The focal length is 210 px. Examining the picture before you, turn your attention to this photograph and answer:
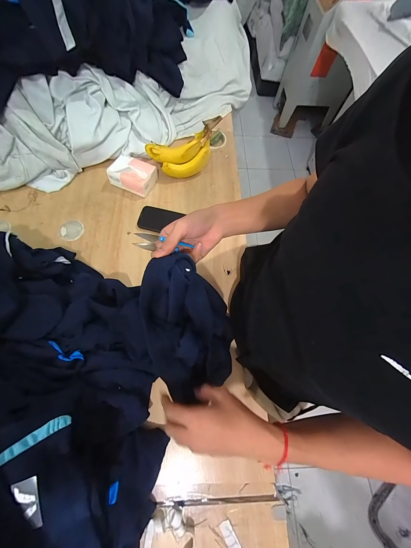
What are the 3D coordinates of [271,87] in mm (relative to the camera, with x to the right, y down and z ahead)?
(646, -1824, 2107)

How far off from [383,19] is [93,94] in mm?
1554

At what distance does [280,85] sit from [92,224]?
2472 millimetres

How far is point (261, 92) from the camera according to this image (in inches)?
84.48

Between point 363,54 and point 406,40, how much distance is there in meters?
0.176

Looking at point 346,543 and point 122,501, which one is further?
point 346,543

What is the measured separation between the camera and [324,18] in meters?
1.425

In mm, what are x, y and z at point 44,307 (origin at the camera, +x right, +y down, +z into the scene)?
(-332, 71, 428)

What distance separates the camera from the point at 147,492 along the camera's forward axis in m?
0.379

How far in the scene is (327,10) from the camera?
1.419m

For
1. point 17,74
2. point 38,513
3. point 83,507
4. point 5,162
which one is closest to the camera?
point 38,513

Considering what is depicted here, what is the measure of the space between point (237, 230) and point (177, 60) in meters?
0.757

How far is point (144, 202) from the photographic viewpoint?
0.649m

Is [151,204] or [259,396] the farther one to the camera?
[151,204]

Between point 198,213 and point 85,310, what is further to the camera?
point 85,310

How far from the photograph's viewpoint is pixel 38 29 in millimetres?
453

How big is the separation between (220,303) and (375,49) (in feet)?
5.393

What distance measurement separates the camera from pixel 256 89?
6.908ft

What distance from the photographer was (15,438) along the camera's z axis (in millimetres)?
274

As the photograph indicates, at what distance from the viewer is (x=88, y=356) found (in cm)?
44.3

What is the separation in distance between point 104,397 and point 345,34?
2.005 m

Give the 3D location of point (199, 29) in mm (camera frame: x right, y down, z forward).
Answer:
(-23, -891, 780)

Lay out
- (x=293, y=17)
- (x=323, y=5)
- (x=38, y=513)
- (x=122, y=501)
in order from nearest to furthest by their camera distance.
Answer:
(x=38, y=513), (x=122, y=501), (x=323, y=5), (x=293, y=17)
